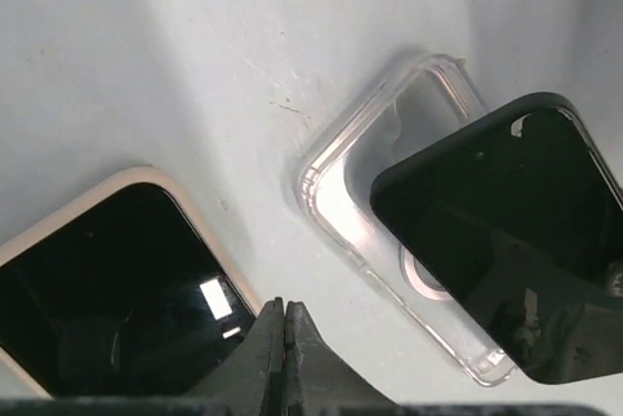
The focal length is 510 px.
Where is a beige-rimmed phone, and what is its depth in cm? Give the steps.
Position in the image: (17, 275)
Opposite edges: (8, 366), (213, 235)
Span in the image = sqrt((213 - 8)^2 + (366 - 235)^2) = 243 px
Physical span ≈ 7.5 cm
Distance from the camera = focal length * physical span / span in the image = 510 * 7.5 / 243 = 15.7 cm
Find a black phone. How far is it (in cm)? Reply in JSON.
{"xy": [512, 211], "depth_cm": 16.8}
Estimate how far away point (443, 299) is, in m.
0.22
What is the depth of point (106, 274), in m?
0.16
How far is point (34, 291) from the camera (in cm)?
15.0
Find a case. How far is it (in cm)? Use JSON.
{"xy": [423, 100], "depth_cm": 18.8}
